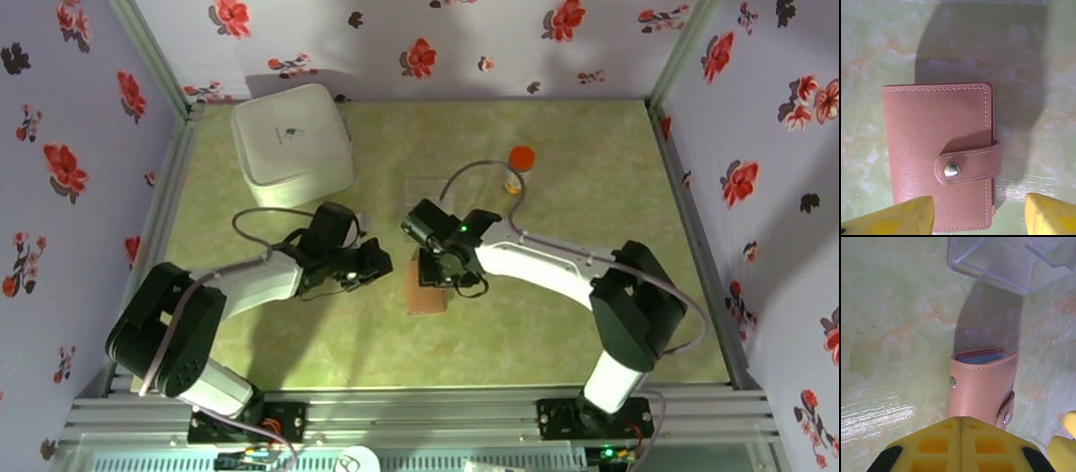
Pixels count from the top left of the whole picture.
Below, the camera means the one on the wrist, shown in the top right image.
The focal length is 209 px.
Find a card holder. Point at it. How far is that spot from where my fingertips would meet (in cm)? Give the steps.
Where the fingertips would meet: pixel (979, 204), depth ≈ 9.3 cm
Card holder: pixel (936, 149), depth ≈ 13.2 cm
Ahead = object depth − fingertip depth = 13.2 − 9.3 = 3.9 cm
Right of the fingertips ≈ -2.6 cm
Down from the fingertips ≈ -2.0 cm
Total distance = √(ahead² + right² + down²) = √(3.9² + (-2.6)² + (-2.0)²) = 5.1 cm
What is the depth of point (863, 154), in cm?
17.1
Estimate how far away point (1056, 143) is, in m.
0.150
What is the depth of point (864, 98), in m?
0.162
